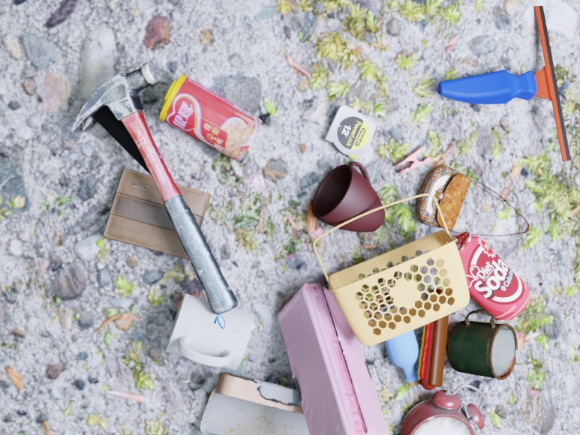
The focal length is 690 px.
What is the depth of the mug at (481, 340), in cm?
105.0
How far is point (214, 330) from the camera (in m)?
0.89
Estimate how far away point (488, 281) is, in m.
1.02
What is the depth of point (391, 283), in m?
0.89
